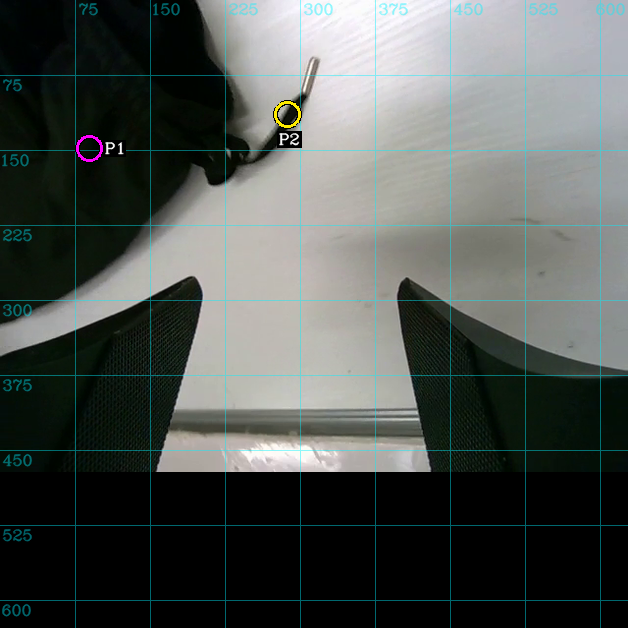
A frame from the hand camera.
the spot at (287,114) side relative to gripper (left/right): left
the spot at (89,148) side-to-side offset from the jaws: 15.0 centimetres to the left
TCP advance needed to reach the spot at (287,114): 12.9 centimetres
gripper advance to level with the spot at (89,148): 13.4 centimetres
